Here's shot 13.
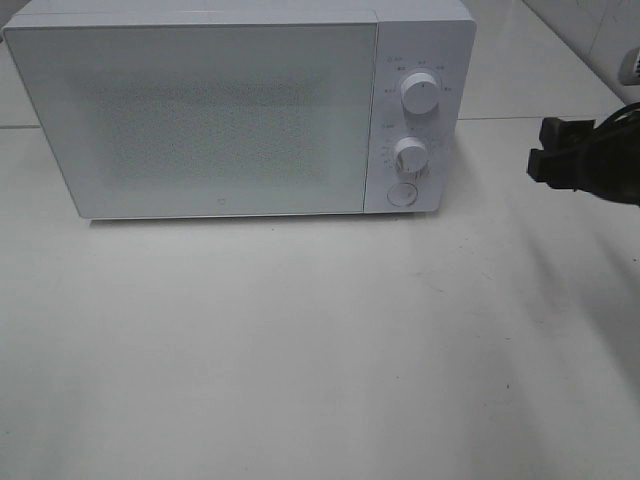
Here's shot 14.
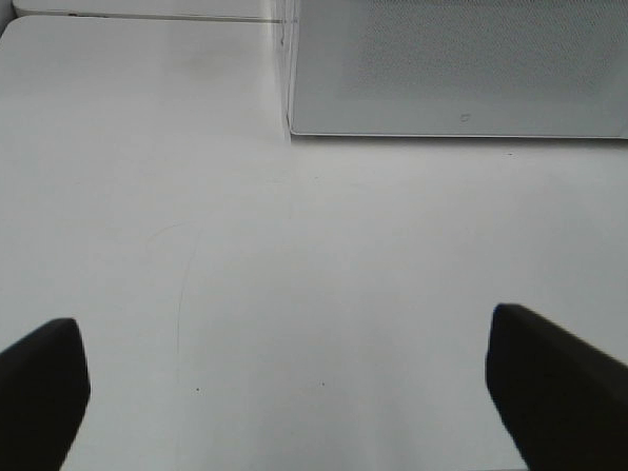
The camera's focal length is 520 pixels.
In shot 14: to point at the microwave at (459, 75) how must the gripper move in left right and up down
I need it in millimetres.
Right: 167 mm / up: 33 mm
